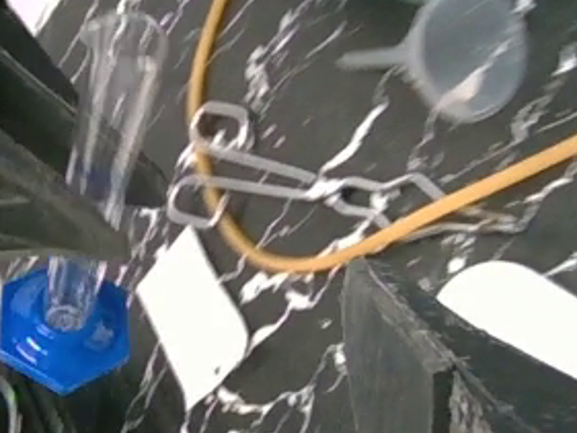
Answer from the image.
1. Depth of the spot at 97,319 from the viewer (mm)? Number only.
340
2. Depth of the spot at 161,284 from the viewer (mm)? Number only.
567
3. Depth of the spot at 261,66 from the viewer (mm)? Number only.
544
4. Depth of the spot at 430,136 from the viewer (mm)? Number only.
455
